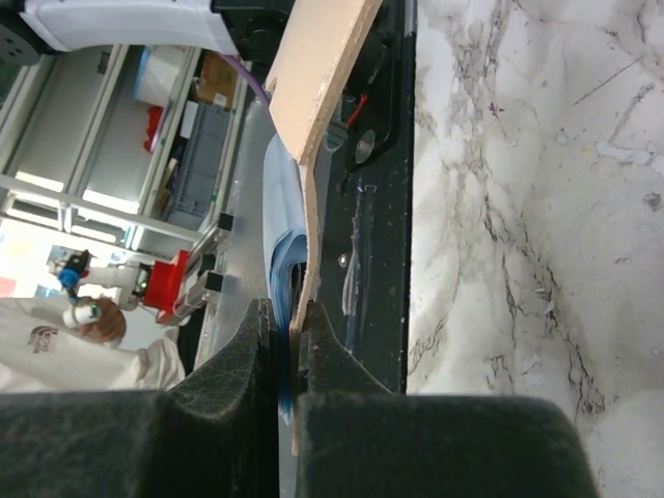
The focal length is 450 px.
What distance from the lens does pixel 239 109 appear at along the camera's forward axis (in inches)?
92.30

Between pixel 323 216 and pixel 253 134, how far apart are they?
1.509 ft

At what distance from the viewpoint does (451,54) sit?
1.077ft

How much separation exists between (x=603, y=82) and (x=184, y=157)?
2.124 metres

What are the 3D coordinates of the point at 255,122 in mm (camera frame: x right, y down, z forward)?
(-148, -244, 865)

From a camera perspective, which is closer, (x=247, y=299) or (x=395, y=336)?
(x=395, y=336)

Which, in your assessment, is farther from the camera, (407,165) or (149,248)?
(149,248)

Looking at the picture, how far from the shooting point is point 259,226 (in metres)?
0.643

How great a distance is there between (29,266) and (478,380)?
248.5 centimetres

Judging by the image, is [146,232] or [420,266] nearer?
[420,266]

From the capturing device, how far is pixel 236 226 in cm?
78.0

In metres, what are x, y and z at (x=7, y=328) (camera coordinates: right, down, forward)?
(-0.689, 0.168, 0.911)

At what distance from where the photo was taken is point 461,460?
30 millimetres

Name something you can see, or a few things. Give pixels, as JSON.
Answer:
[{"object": "blue cards", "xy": [282, 223]}]

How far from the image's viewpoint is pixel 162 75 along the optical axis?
2.266 m

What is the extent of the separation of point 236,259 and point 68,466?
27.61 inches

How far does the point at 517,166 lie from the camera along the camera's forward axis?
0.796ft

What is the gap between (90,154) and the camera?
1947 millimetres
